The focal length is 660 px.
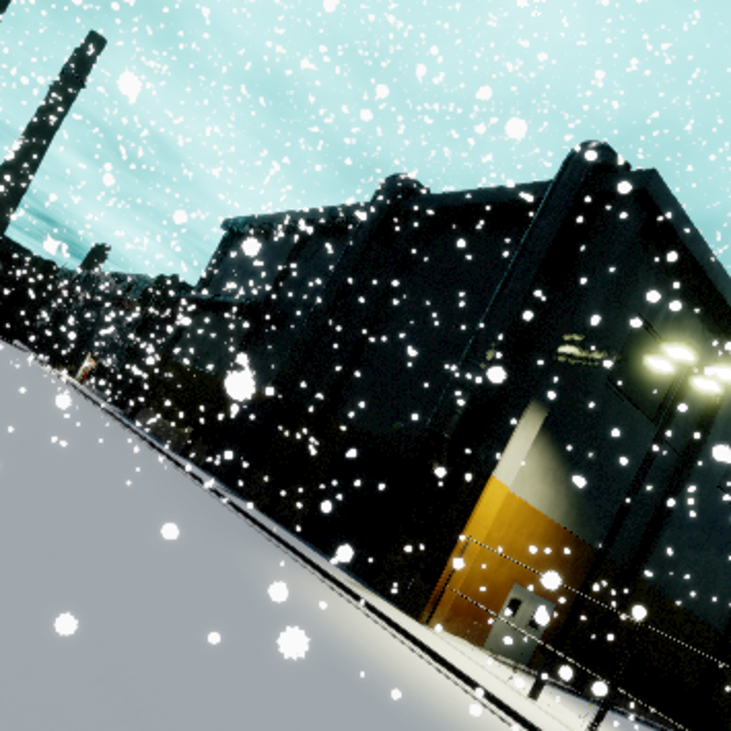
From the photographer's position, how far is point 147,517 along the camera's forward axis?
14.4m

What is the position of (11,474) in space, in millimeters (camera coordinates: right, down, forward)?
(-6591, 2032, 11439)

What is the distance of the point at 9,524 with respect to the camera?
8.61m

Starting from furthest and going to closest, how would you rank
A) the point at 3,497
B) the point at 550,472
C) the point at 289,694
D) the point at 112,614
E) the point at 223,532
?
the point at 550,472 > the point at 223,532 > the point at 3,497 > the point at 289,694 > the point at 112,614

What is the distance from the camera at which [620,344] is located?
24.1 meters

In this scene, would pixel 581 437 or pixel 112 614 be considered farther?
pixel 581 437

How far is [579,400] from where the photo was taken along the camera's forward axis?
76.3 feet

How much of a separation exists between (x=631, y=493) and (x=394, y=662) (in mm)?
8161

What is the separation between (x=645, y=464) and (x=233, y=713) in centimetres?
1445

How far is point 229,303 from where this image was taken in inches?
1486

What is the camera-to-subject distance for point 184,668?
705cm

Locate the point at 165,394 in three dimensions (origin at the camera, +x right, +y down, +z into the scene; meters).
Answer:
(-13.21, 1.95, 41.89)

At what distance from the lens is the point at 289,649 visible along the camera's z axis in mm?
2978

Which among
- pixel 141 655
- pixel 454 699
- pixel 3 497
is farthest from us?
pixel 454 699

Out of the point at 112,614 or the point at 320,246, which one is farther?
the point at 320,246

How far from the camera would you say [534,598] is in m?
23.8

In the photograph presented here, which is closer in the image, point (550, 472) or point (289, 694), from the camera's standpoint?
point (289, 694)

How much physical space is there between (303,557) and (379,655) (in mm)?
7864

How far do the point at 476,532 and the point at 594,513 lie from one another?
21.4ft

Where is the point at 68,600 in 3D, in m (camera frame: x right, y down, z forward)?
(-3.44, 2.73, 7.12)

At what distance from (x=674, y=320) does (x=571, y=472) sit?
279 inches

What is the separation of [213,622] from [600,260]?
17362mm

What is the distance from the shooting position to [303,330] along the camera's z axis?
1162 inches
